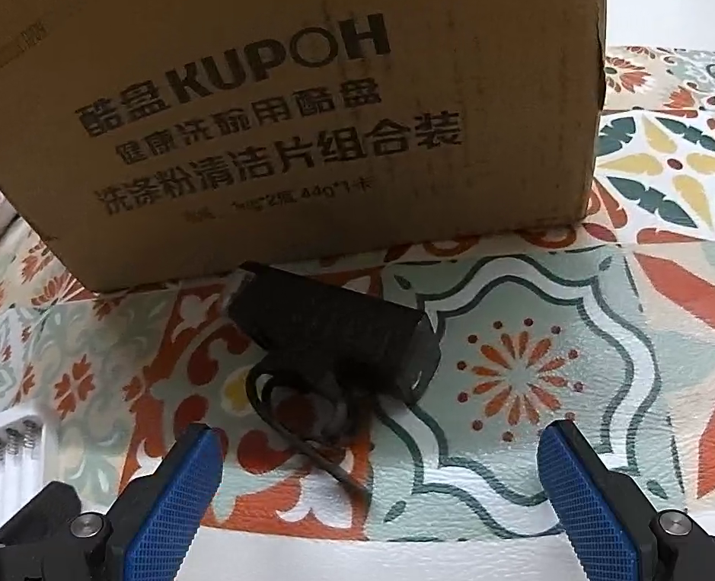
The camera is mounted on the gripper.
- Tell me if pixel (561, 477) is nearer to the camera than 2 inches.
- no
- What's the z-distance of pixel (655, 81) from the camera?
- 219 millimetres
